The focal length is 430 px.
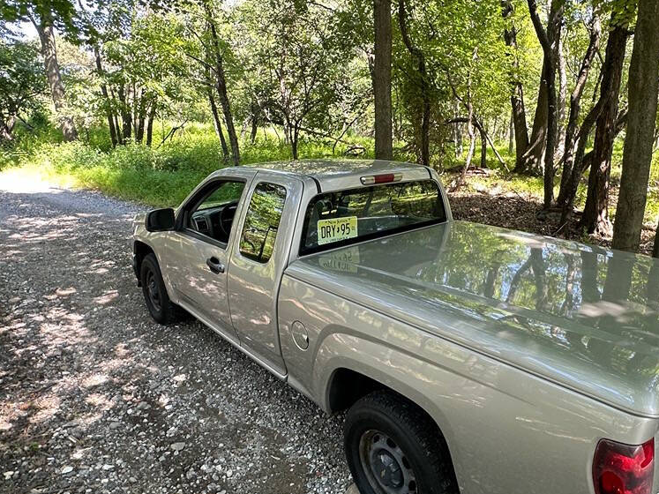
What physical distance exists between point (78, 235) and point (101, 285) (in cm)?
322

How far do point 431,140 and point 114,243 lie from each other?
309 inches

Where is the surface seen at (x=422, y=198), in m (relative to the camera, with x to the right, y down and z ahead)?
(0.82, -0.41, 3.56)

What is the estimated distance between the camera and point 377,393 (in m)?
2.28

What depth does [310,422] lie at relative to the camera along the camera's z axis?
3.26m

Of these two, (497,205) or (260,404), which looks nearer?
(260,404)

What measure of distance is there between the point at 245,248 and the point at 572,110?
26.4 feet

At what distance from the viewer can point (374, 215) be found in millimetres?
3260

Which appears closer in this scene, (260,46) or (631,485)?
(631,485)

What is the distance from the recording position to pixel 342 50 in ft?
40.7

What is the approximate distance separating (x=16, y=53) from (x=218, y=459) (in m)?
24.6

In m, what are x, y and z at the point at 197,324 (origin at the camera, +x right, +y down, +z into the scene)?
(-1.30, 0.81, 4.97)

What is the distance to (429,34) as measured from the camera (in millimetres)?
9482

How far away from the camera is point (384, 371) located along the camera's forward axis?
2.08 m

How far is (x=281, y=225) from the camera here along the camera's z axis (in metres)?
2.92

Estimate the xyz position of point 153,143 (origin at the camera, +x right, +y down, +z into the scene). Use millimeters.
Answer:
(-9120, -5727, 26007)

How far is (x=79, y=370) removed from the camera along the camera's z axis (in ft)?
14.1

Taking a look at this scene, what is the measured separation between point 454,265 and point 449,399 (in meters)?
0.97

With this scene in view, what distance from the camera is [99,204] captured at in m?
12.1

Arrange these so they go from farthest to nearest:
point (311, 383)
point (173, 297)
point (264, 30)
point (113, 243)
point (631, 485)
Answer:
point (264, 30) > point (113, 243) > point (173, 297) > point (311, 383) > point (631, 485)

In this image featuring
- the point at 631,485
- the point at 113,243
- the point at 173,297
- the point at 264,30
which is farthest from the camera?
the point at 264,30

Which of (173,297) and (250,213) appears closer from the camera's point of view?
(250,213)

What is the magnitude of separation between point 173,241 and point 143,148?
50.2ft
